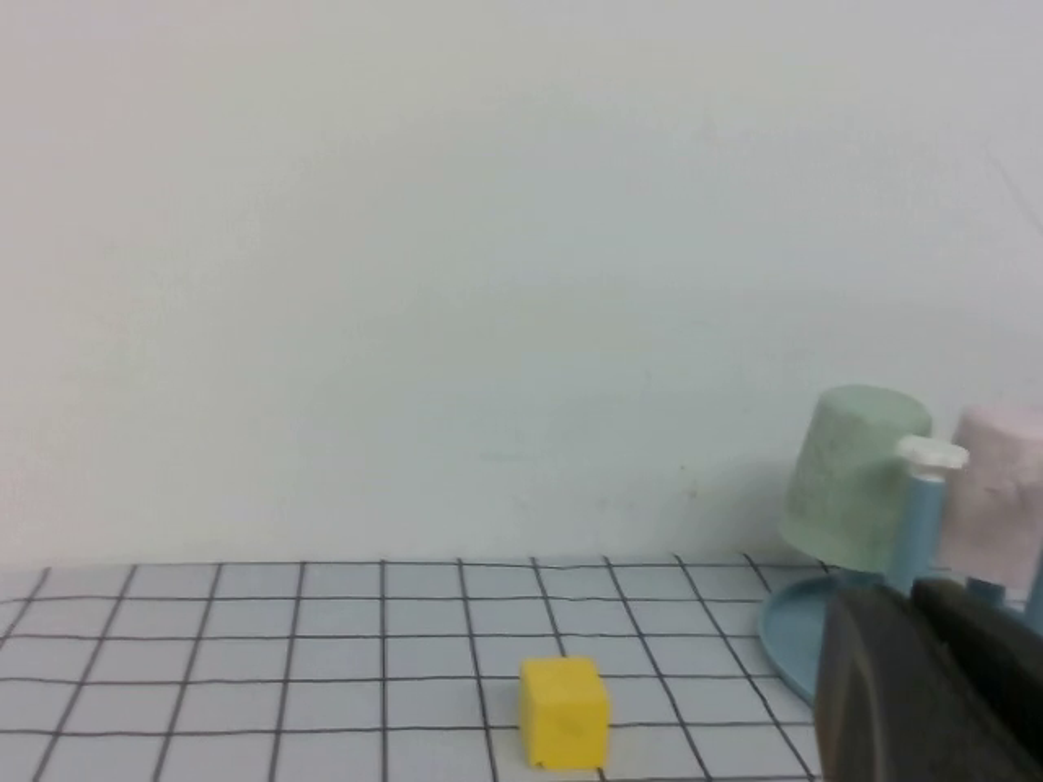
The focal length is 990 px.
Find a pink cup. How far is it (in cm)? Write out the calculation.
Position in the image: (998, 489)
Edge pixels: (987, 581), (1005, 409)
Apparent size = √((1005 − 987)² + (581 − 409)²) = 173 px
Real size ≈ 8.8 cm
Distance from the camera = focal length × real size / apparent size = 990 × 8.8 / 173 = 50.4 cm
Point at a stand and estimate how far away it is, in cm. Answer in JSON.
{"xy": [797, 626], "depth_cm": 58.7}
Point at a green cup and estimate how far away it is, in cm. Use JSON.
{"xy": [848, 473], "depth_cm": 51.8}
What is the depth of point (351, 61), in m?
0.54
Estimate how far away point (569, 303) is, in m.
0.60
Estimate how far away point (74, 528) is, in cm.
59.8
